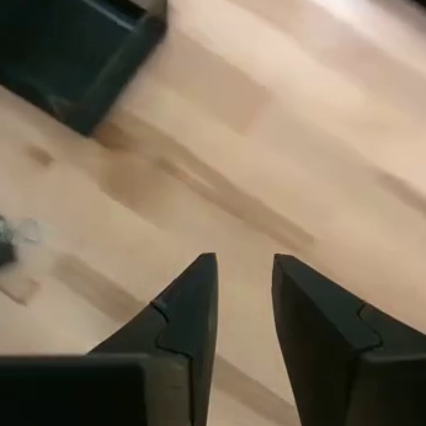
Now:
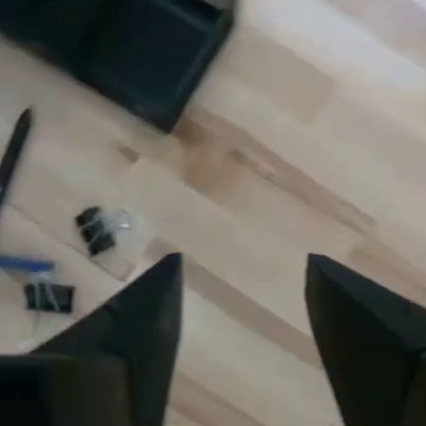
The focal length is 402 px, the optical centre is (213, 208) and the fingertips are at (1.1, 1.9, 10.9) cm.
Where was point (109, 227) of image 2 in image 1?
[10, 240]
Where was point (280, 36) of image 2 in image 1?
[211, 43]
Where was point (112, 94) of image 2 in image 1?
[26, 92]
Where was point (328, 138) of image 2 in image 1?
[262, 150]
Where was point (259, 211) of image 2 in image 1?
[187, 225]
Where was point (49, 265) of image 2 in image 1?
out of view
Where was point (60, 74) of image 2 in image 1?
out of view
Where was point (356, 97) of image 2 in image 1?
[290, 110]
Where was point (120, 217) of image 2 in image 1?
[25, 228]
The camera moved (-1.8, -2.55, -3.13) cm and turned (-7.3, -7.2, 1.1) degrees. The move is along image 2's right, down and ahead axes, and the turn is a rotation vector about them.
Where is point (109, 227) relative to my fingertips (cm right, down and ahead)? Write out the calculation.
Match in image 1: (10, 240)
Lens distortion: small
Without the rotation = (10, 240) rotated by (7.3, 7.2, -1.1) degrees = (70, 192)
Shift in x = 70 − 109 = -39 px
Pixels from centre = 70 − 213 = -143 px
Depth = (focal length × move right − pixels from centre × move ahead) ÷ shift = (402 × (-1.8) − (-143) × (-3.13)) ÷ (-39) = (-723.6 − 447.59) ÷ (-39) = -1171.19 ÷ (-39) = 30.0 cm
Right of the camera = (x − centre x) × depth ÷ focal length = (109 − 213) × 30.0 ÷ 402 = -7.8 cm
Down from the camera = (y − centre y) × depth ÷ focal length = (227 − 208) × 30.0 ÷ 402 = 1.4 cm
Offset = (right, down, depth) − fingertips = (-7.8, 1.4, 30.0) − (1.1, 1.9, 10.9) = (-8.9, -0.5, 19.1) cm
Would the fingertips close on that exact spot? no
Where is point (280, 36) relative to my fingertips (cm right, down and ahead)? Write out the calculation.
Match in image 1: (211, 43)
Lens distortion: small
Without the rotation = (211, 43) rotated by (7.3, 7.2, -1.1) degrees = (259, -22)
Shift in y = -22 − 36 = -58 px
Pixels from centre = -22 − 208 = -230 px
Depth = (focal length × move down − pixels from centre × move ahead) ÷ shift = (402 × (-2.55) − (-230) × (-3.13)) ÷ (-58) = (-1025.1 − 719.9) ÷ (-58) = -1745 ÷ (-58) = 30.1 cm
Right of the camera = (x − centre x) × depth ÷ focal length = (280 − 213) × 30.1 ÷ 402 = 5.0 cm
Down from the camera = (y − centre y) × depth ÷ focal length = (36 − 208) × 30.1 ÷ 402 = -12.9 cm
Offset = (right, down, depth) − fingertips = (5.0, -12.9, 30.1) − (1.1, 1.9, 10.9) = (3.9, -14.8, 19.2) cm
Would the fingertips close on that exact spot? no
